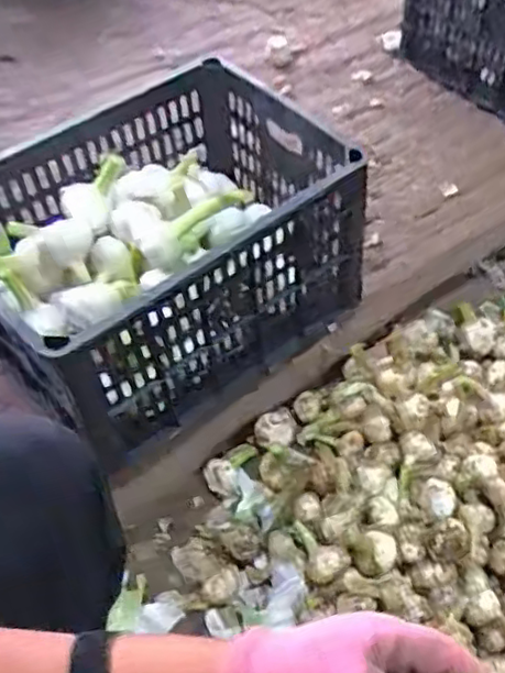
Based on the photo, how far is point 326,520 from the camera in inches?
31.85

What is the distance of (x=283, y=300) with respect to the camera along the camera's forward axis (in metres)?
0.874

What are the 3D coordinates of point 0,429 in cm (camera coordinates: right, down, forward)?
(-16.4, 6.5, 46.2)

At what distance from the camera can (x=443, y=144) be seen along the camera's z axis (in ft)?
4.043

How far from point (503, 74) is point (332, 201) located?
0.615 m

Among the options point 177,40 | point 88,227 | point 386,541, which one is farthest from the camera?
point 177,40

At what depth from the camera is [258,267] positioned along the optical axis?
2.642 ft

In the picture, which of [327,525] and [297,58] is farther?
[297,58]

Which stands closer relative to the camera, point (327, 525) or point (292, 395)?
point (327, 525)

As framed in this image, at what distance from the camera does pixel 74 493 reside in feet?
1.541

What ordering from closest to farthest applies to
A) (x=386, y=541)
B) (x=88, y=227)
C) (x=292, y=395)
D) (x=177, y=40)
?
(x=386, y=541) < (x=88, y=227) < (x=292, y=395) < (x=177, y=40)

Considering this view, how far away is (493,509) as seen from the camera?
835mm

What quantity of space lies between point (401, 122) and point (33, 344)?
0.867 metres

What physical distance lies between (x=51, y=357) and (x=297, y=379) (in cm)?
40.0

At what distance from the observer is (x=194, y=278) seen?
2.389 ft

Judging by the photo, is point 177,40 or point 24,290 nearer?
point 24,290

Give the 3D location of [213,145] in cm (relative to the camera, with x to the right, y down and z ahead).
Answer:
(-4.6, -24.1, 101.5)

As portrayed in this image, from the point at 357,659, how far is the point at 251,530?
1.799 ft

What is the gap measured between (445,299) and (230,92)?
0.470 m

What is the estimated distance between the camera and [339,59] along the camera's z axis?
1.412 metres

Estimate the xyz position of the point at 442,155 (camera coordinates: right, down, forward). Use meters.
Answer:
(0.321, -0.284, 1.205)

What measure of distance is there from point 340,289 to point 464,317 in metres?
0.286

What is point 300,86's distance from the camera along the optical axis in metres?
1.365
